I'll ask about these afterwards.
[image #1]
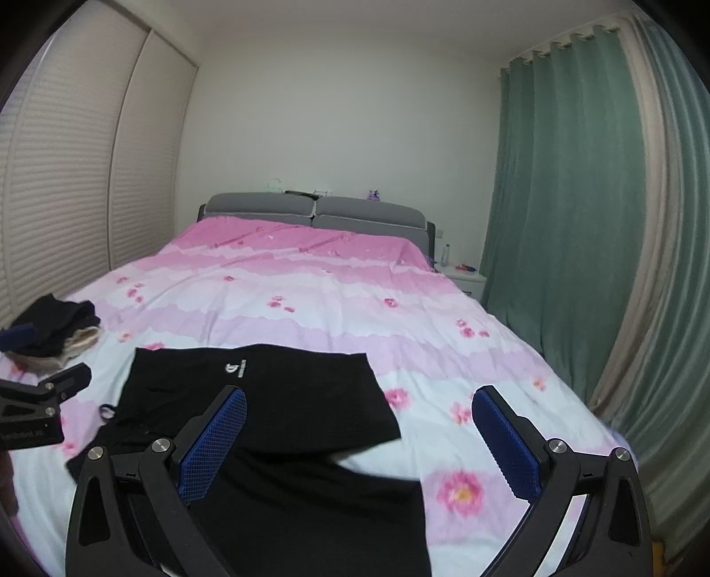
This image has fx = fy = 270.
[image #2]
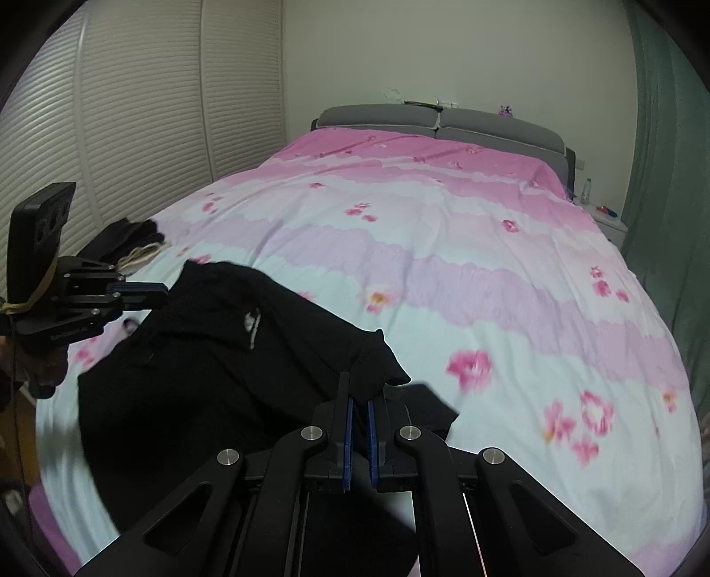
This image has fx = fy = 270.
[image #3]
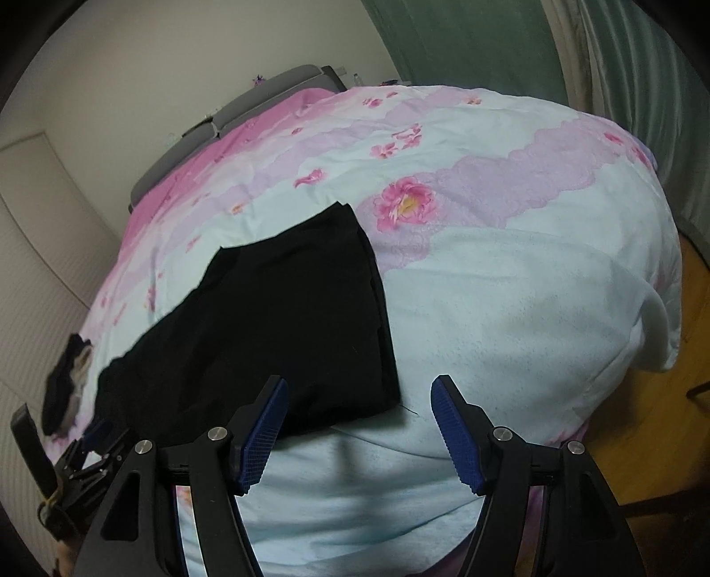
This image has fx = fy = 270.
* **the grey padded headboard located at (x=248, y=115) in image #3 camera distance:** 1.46 m
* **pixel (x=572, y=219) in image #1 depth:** 1.24 m
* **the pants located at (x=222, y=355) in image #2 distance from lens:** 0.31 m
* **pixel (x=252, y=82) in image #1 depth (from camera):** 1.71 m
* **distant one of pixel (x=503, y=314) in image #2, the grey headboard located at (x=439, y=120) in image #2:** the grey headboard located at (x=439, y=120) in image #2
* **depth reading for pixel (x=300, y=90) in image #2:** 1.82 m
